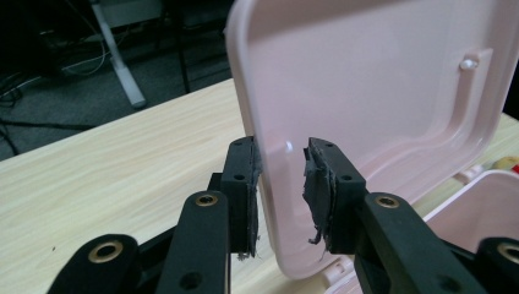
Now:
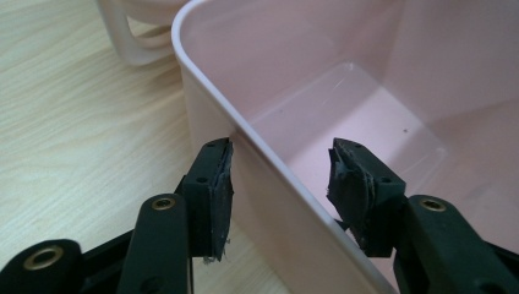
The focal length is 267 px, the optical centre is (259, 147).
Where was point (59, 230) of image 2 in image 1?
out of view
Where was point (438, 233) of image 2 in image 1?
on the gripper
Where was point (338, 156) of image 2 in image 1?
on the gripper
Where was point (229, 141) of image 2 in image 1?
on the gripper
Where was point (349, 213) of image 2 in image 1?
on the gripper
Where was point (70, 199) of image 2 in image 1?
out of view
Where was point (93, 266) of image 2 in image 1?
on the gripper
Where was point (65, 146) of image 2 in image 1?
out of view
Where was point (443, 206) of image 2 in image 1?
on the gripper
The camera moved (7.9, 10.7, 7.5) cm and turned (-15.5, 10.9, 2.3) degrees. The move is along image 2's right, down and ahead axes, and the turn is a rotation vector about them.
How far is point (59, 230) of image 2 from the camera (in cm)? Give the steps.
In image 1: out of view, so can't triangulate
Depth: about 17.4 cm
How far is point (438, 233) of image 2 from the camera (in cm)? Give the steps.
In image 1: it moves with the camera, so can't triangulate
Depth: about 5.9 cm
